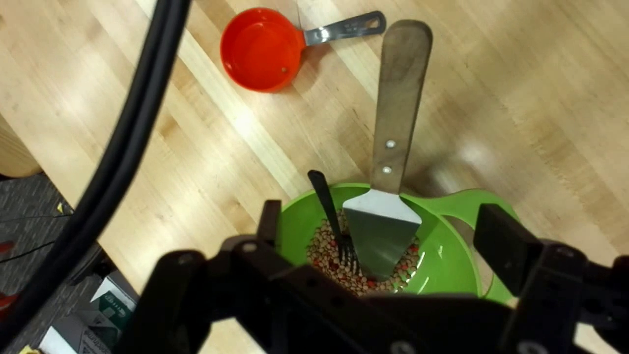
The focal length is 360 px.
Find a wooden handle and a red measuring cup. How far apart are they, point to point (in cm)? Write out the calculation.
Wooden handle: at (407, 43), depth ≈ 19.6 cm
Red measuring cup: at (263, 43), depth ≈ 35.8 cm
Gap across the image ≈ 11.8 cm
Depth gap = 35.8 - 19.6 = 16.2 cm
Total distance = √(gap across the image² + depth gap²) = √(11.8² + 16.2²) = 20.0 cm
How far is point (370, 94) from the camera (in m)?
0.345
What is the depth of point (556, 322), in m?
0.077
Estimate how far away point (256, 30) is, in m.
0.346
